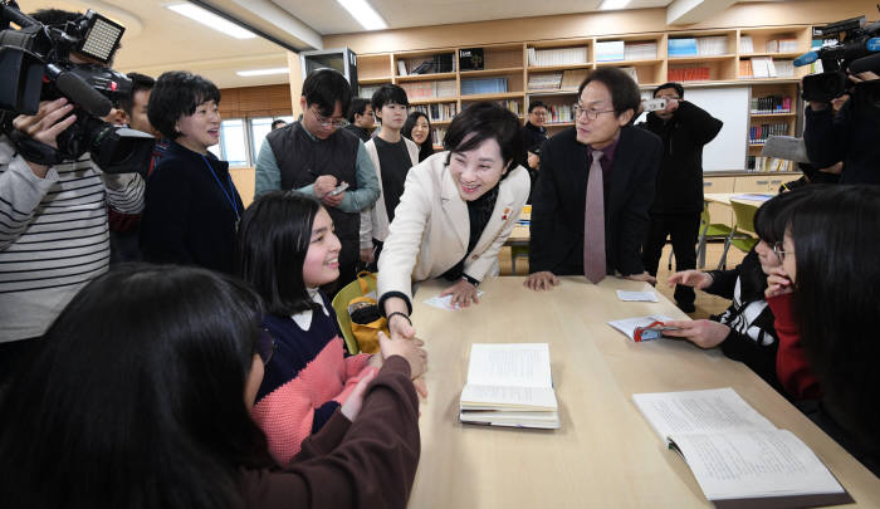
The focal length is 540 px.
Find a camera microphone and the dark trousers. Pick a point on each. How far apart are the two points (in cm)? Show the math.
Camera microphone: at (79, 91), depth ≈ 131.1 cm
Dark trousers: at (680, 246), depth ≈ 353.8 cm
Offset in the image plane ≈ 247.7 cm
Depth offset = 353.8 - 131.1 = 222.7 cm
Total distance = √(offset in the image plane² + depth offset²) = √(247.7² + 222.7²) = 333.1 cm
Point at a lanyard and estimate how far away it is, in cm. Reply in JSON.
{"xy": [224, 190], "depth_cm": 198.2}
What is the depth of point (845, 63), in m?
2.098
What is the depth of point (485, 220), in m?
2.009
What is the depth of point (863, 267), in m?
1.041
